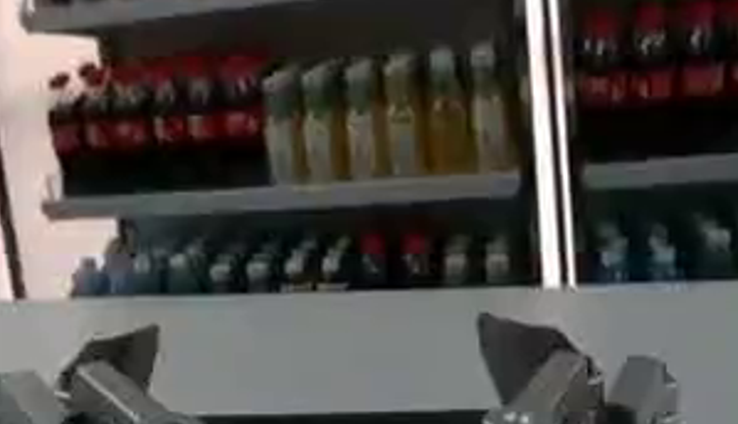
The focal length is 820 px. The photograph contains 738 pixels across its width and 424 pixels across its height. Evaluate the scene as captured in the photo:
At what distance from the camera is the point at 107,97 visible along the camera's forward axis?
4.850ft

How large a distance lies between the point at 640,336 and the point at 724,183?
108.6 centimetres

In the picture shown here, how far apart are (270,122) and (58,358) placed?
2.897ft

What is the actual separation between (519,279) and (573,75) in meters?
0.352

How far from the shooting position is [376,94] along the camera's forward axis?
55.34 inches

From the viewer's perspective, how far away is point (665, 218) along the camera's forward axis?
1496 millimetres

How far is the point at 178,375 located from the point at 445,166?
0.909 meters

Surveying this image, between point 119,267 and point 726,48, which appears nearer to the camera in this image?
point 726,48

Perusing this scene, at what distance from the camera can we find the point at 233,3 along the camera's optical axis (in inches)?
54.96

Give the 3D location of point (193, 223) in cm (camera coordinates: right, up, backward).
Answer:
(-37.1, -2.2, -169.6)

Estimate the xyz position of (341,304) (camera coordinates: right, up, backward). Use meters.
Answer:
(-0.023, -0.071, -0.637)

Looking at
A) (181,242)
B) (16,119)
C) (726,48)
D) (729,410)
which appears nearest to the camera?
(729,410)

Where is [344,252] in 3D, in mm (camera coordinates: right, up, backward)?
(-50, -73, -1514)

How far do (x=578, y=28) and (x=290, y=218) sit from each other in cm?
67.4

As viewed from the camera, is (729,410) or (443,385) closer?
(729,410)

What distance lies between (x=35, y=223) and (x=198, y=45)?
84.6 cm

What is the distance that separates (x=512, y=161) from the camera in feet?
4.480

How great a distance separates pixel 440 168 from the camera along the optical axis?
54.79 inches

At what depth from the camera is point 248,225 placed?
1680 millimetres

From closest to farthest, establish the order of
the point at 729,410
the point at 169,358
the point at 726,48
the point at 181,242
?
the point at 729,410 < the point at 169,358 < the point at 726,48 < the point at 181,242

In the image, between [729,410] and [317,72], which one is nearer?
[729,410]

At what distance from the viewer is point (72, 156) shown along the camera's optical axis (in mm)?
1520

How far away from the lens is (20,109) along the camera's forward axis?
7.080ft
